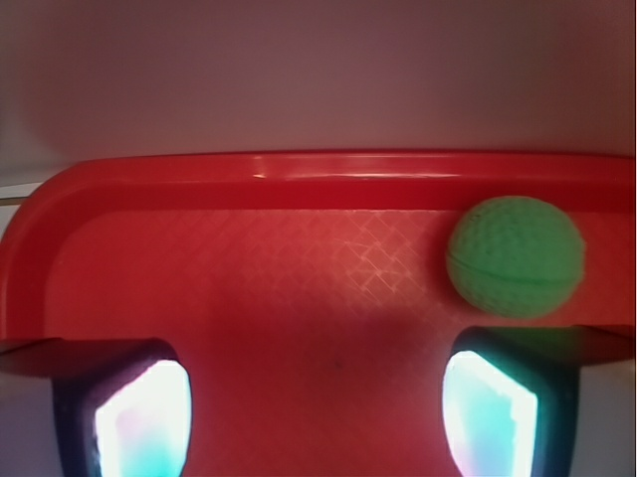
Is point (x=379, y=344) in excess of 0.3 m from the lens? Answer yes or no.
no
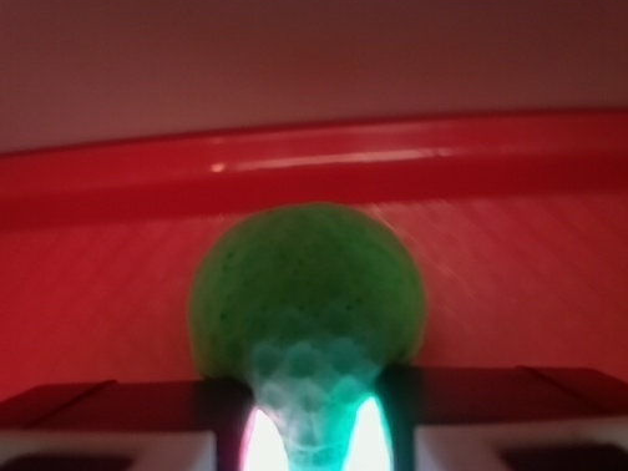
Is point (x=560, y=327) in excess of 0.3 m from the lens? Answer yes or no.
no
